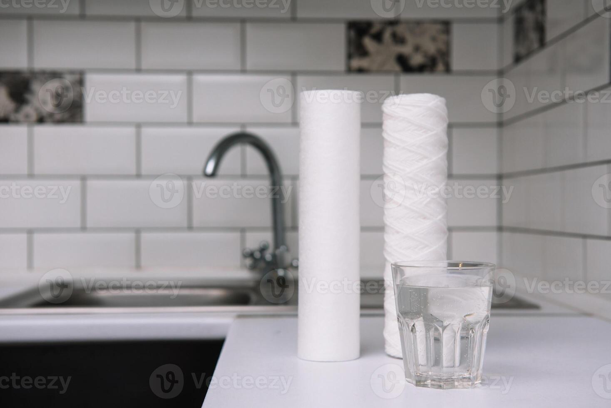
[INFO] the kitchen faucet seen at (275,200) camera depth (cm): 128.0
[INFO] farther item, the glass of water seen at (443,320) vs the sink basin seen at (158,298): sink basin
